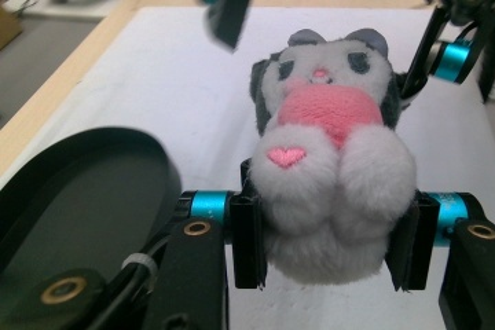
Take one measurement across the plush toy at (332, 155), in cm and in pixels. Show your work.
Physical span ≈ 4.0 cm
Opposite edges: (251, 158), (409, 154)
Apparent span = √((409 − 251)² + (158 − 154)²) = 158 px
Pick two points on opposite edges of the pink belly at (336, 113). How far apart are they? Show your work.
Physical span ≈ 2.4 cm
Opposite edges: (288, 94), (364, 124)
Apparent span = √((364 − 288)² + (124 − 94)²) = 82 px
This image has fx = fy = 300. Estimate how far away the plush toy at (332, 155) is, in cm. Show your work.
Distance from the camera = focal length × physical span ÷ apparent span = 300 × 4.0 ÷ 158 = 7.6 cm
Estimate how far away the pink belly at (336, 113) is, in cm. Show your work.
Distance from the camera = focal length × physical span ÷ apparent span = 300 × 2.4 ÷ 82 = 8.8 cm
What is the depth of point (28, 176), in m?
0.281
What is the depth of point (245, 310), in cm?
22.4
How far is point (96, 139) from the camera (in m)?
0.308
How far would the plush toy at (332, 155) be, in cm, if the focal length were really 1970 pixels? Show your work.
Distance from the camera = focal length × physical span ÷ apparent span = 1970 × 4.0 ÷ 158 = 49.9 cm
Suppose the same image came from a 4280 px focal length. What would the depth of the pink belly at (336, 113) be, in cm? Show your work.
Distance from the camera = focal length × physical span ÷ apparent span = 4280 × 2.4 ÷ 82 = 125.3 cm
